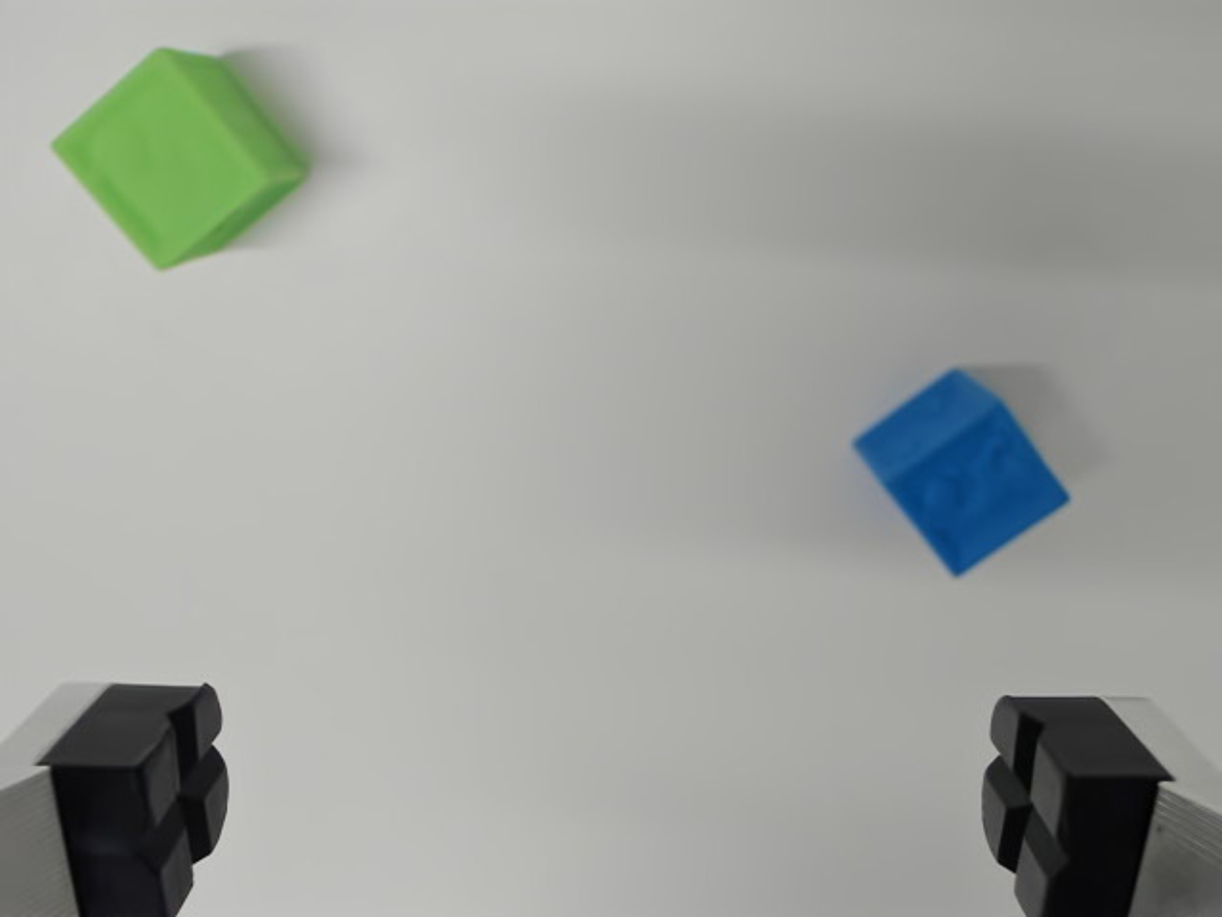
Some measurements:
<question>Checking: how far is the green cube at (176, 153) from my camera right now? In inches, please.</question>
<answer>13.3 inches.</answer>
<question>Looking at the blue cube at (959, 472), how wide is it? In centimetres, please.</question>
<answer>5.4 centimetres.</answer>
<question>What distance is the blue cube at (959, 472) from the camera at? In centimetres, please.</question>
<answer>37.8 centimetres.</answer>
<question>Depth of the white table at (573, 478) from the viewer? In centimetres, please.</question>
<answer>42.7 centimetres.</answer>
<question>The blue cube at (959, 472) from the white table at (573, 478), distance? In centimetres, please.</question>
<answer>16.1 centimetres.</answer>
